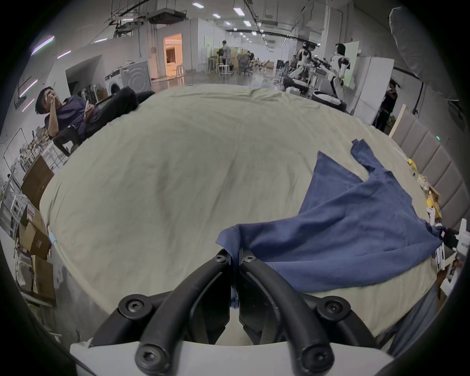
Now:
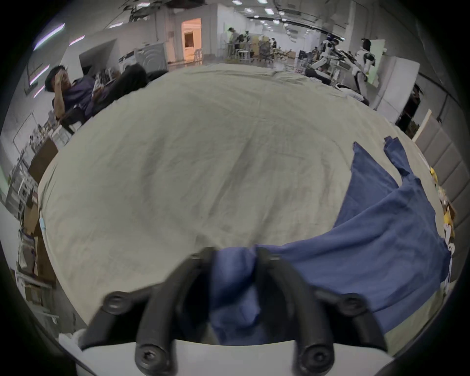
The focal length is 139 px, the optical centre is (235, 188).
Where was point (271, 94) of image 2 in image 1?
[249, 116]
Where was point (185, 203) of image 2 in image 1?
[193, 208]
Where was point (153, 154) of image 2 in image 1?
[161, 174]
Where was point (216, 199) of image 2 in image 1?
[214, 204]
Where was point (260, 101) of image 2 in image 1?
[239, 125]
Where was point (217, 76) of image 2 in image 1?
[201, 99]
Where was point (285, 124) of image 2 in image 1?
[259, 144]
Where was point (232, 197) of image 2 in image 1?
[224, 201]
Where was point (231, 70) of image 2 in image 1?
[213, 92]
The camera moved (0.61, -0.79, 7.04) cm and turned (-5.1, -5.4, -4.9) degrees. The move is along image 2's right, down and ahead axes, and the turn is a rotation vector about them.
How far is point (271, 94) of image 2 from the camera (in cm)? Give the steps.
Match in image 1: (249, 116)
Lens distortion: too large to triangulate
Estimated depth: about 31.3 cm
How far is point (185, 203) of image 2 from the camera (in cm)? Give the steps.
Match in image 1: (193, 208)
Lens distortion: small
With the camera's turn undone = (193, 208) rotated by (5.1, 5.4, 4.9) degrees = (206, 192)
Parallax in x = 206 - 185 = 21 px
Pixels from centre = 206 - 235 = -29 px
Depth = (focal length * move right - pixels from centre * move ahead) / parallax = (139 * 0.61 - (-29) * 7.04) / 21 = (84.79 - (-204.16)) / 21 = 288.95 / 21 = 13.8 cm
